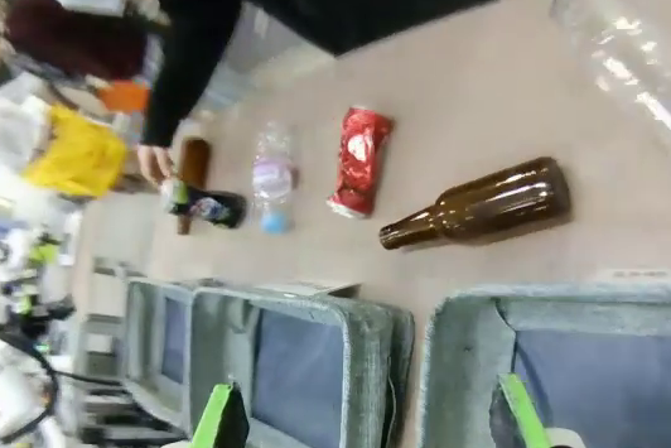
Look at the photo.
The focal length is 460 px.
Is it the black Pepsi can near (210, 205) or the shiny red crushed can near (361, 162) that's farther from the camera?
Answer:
black Pepsi can
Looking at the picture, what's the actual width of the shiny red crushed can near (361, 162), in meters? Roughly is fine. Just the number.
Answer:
0.05
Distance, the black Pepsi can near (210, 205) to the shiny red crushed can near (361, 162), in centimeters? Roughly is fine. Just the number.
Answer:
30
